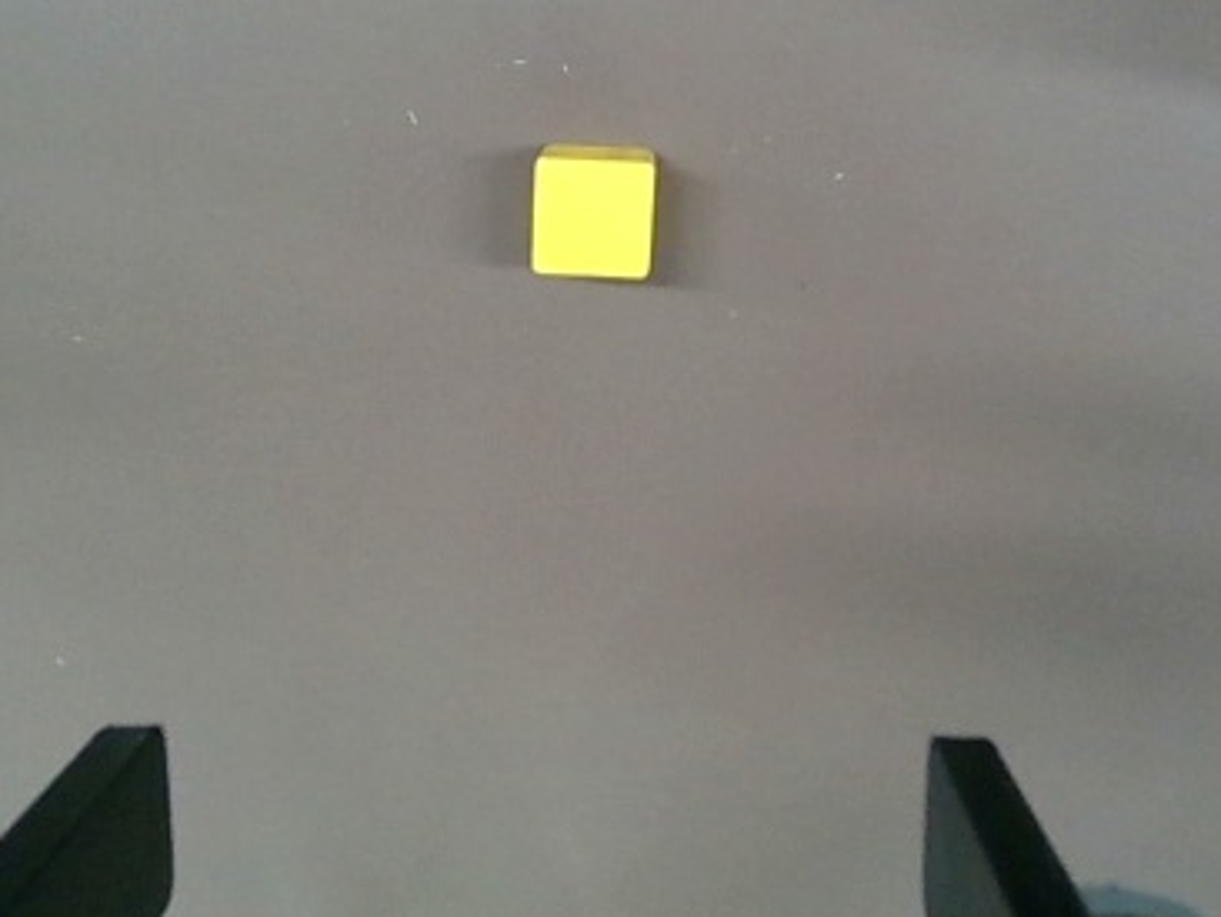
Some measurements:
Operator: Could you tell me the width of the yellow block located at column 595, row 195?
Robot: about 4.8 cm
Operator: Tell me the distance from the viewpoint to the yellow block located at column 595, row 195.
Robot: about 53.5 cm
